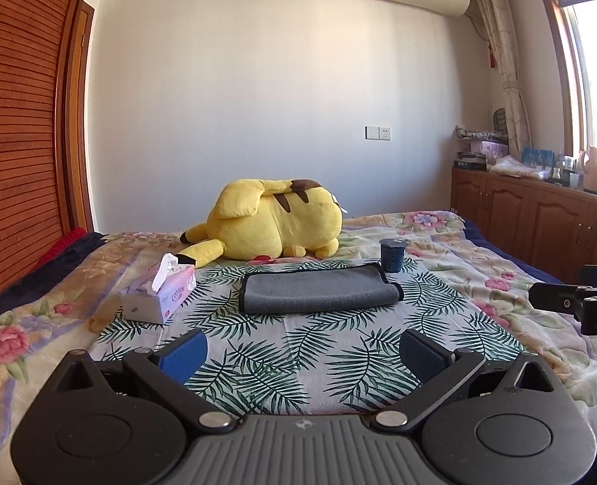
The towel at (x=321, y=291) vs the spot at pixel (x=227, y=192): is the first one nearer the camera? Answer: Yes.
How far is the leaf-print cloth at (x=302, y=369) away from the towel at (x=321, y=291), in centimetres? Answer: 21.2 centimetres.
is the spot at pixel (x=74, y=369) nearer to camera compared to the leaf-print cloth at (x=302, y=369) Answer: Yes.
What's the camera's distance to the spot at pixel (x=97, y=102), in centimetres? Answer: 146.7 centimetres.
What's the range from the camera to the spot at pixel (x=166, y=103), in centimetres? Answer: 155.5 centimetres.
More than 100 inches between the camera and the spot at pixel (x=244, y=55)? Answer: No.
